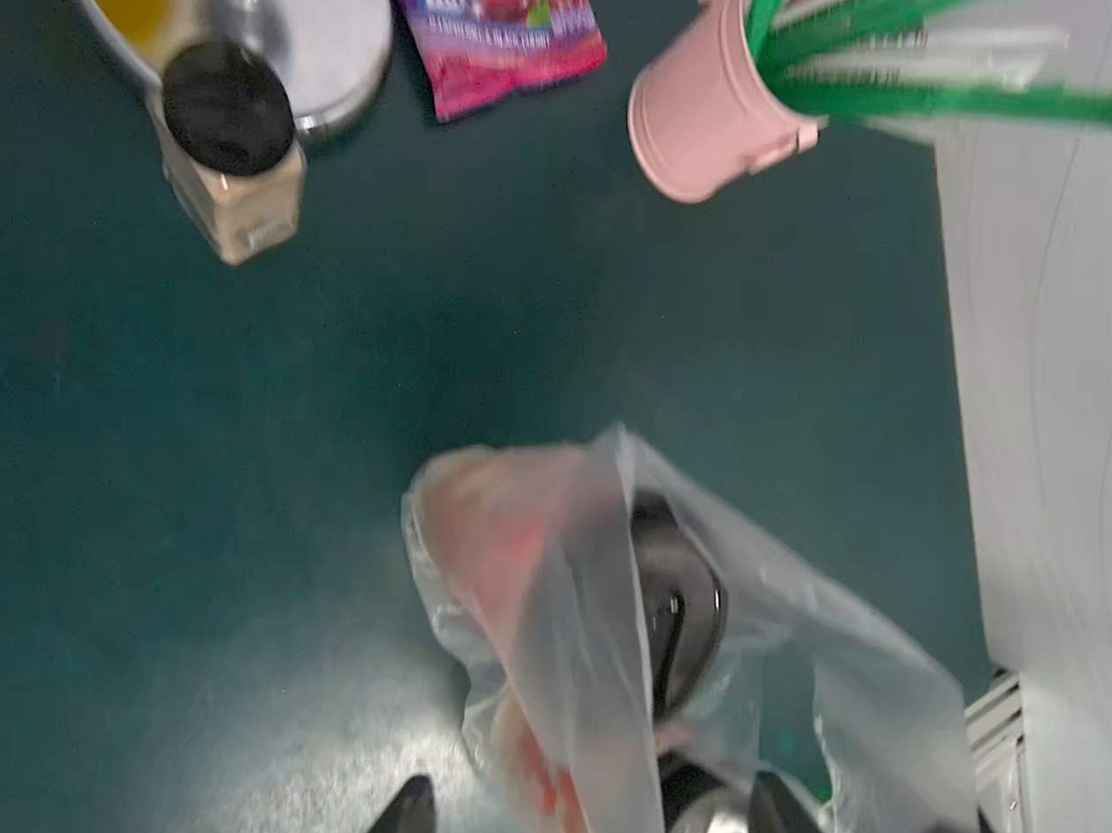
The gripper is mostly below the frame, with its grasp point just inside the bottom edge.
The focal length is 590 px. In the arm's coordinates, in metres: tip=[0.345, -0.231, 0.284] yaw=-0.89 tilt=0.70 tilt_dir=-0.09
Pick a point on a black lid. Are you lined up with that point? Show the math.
Black lid: pixel (221, 89)
Going straight down, the gripper lands at: (349, 587)
Offset right in the image ≈ -0.056 m
Offset up in the image ≈ 0.185 m
Image right, in the arm's axes = (cos(yaw), sin(yaw)) = (cos(-0.89), sin(-0.89)) = (0.629, -0.777)
Image up, in the arm's axes = (-sin(yaw), cos(yaw)) = (0.777, 0.629)
Move = offset right × image right + offset up × image up = -0.056 × (0.629, -0.777) + 0.185 × (0.777, 0.629) = (0.109, 0.160) m
Target = tip + move = (0.345, -0.231) + (0.109, 0.160) = (0.454, -0.071) m
Length of the move = √(0.109² + 0.160²) = 0.194 m
Lined up (within 0.02 m)? 0.194 ≥ 0.02, so no
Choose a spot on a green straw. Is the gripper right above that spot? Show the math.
Green straw: pixel (848, 100)
Going straight down, the gripper lands at: (349, 587)
Offset right in the image ≈ 0.224 m
Offset up in the image ≈ 0.240 m
Image right, in the arm's axes = (cos(yaw), sin(yaw)) = (cos(-0.89), sin(-0.89)) = (0.629, -0.777)
Image up, in the arm's axes = (-sin(yaw), cos(yaw)) = (0.777, 0.629)
Move = offset right × image right + offset up × image up = 0.224 × (0.629, -0.777) + 0.240 × (0.777, 0.629) = (0.327, -0.023) m
Target = tip + move = (0.345, -0.231) + (0.327, -0.023) = (0.672, -0.254) m
Length of the move = √(0.327² + (-0.023)²) = 0.328 m
Lined up (within 0.02 m)? 0.328 ≥ 0.02, so no
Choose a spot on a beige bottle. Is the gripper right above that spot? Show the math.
Beige bottle: pixel (233, 155)
Going straight down, the gripper lands at: (349, 587)
Offset right in the image ≈ -0.053 m
Offset up in the image ≈ 0.162 m
Image right, in the arm's axes = (cos(yaw), sin(yaw)) = (cos(-0.89), sin(-0.89)) = (0.629, -0.777)
Image up, in the arm's axes = (-sin(yaw), cos(yaw)) = (0.777, 0.629)
Move = offset right × image right + offset up × image up = -0.053 × (0.629, -0.777) + 0.162 × (0.777, 0.629) = (0.093, 0.143) m
Target = tip + move = (0.345, -0.231) + (0.093, 0.143) = (0.438, -0.088) m
Length of the move = √(0.093² + 0.143²) = 0.171 m
Lined up (within 0.02 m)? 0.171 ≥ 0.02, so no
